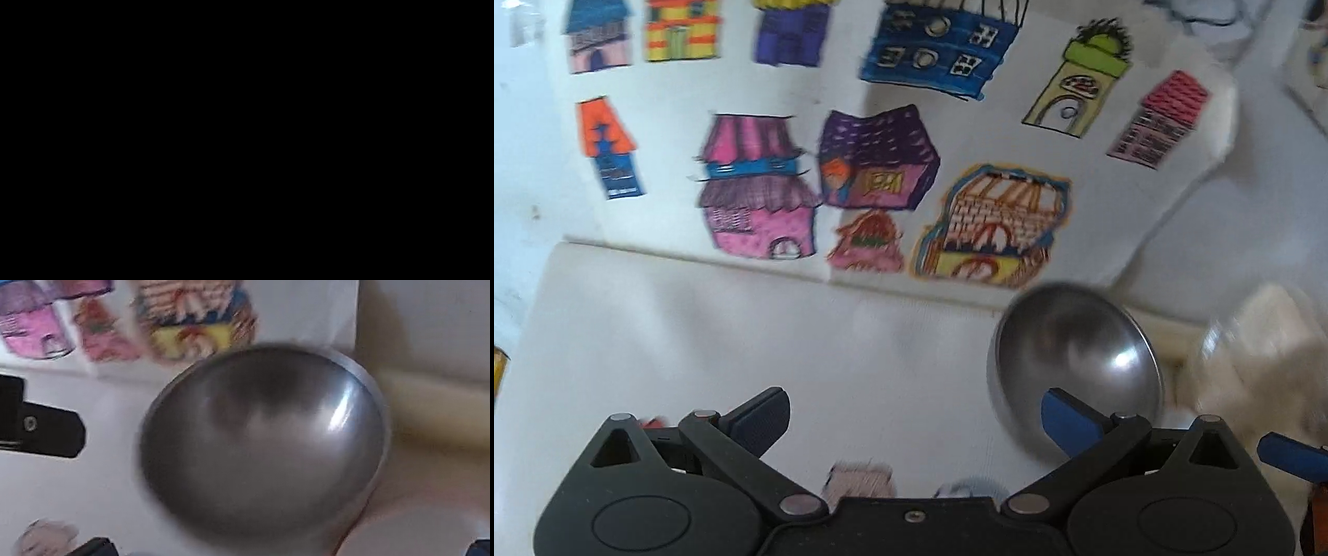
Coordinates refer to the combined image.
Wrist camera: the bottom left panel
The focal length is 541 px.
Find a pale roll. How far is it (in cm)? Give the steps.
Position in the image: (438, 411)
Edges: (428, 444), (439, 378)
Size in pixels = √((439 - 428)² + (444 - 378)²) = 67 px
True size ≈ 3.8 cm
Depth = focal length × true size / size in pixels = 541 × 3.8 / 67 = 30.7 cm
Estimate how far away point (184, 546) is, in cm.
28.0
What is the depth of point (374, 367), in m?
0.312
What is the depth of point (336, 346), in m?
0.302
